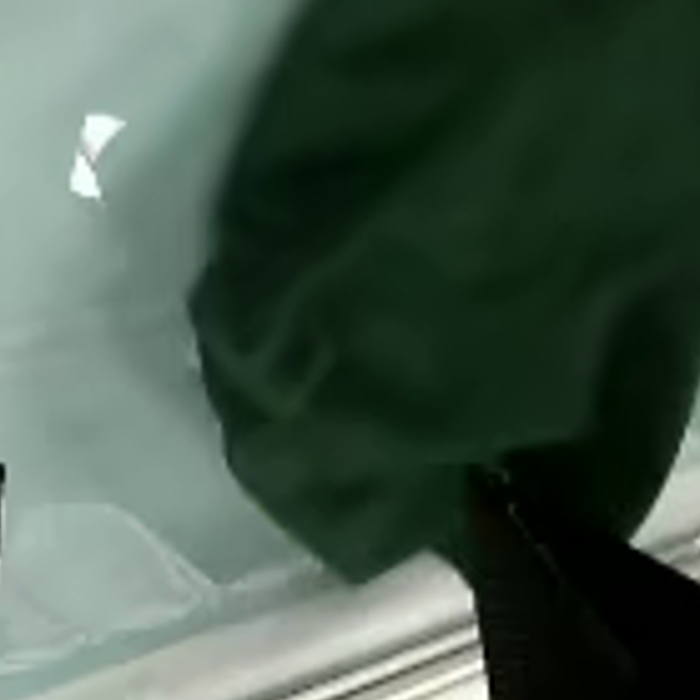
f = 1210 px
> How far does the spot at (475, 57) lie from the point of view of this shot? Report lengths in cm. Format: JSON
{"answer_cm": 25.2}
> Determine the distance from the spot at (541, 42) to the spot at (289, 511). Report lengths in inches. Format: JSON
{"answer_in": 5.4}
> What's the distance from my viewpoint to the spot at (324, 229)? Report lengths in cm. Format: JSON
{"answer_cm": 26.1}
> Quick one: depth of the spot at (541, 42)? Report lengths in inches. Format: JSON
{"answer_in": 10.2}
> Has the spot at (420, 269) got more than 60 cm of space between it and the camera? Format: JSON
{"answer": false}
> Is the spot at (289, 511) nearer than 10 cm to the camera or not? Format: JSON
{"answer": false}
